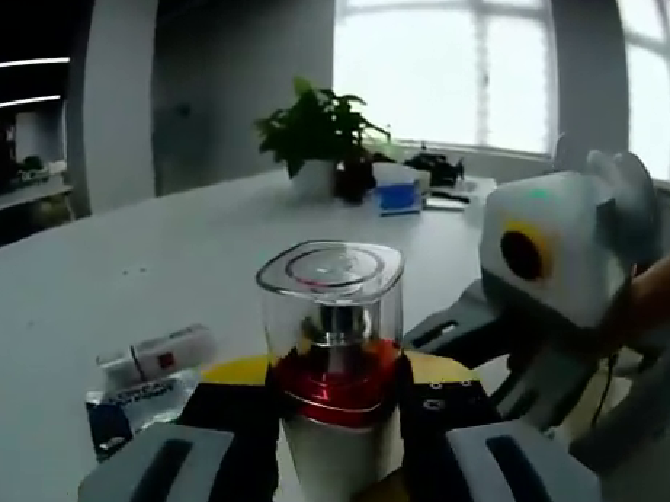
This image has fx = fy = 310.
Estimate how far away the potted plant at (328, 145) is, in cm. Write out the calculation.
Real span ≈ 29.2 cm
Edges: (291, 107), (356, 173)
Span in pixels = sqrt((356 - 291)^2 + (173 - 107)^2) = 93 px
Depth = focal length * real span / span in pixels = 310 * 29.2 / 93 = 97.3 cm
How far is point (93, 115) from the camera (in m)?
1.81
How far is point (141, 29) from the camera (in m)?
1.92
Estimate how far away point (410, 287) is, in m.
0.42
